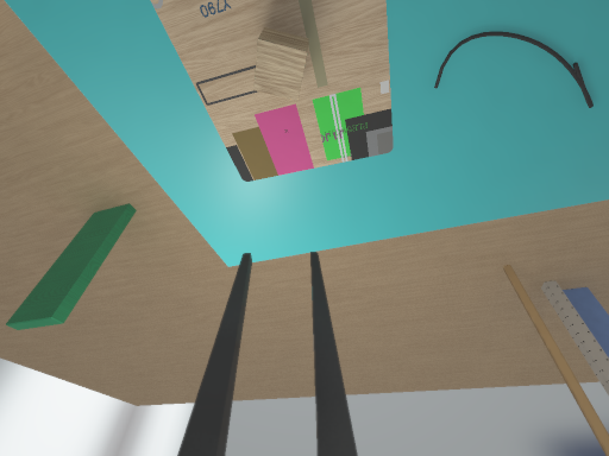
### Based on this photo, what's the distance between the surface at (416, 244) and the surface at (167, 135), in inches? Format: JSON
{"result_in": 62.3}

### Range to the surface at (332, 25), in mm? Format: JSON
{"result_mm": 332}

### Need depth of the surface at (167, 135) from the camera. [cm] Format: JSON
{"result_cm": 43.9}

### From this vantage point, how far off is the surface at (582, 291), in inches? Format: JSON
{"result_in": 78.2}

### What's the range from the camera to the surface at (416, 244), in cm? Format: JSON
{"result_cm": 172.8}

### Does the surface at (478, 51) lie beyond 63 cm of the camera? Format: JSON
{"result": false}

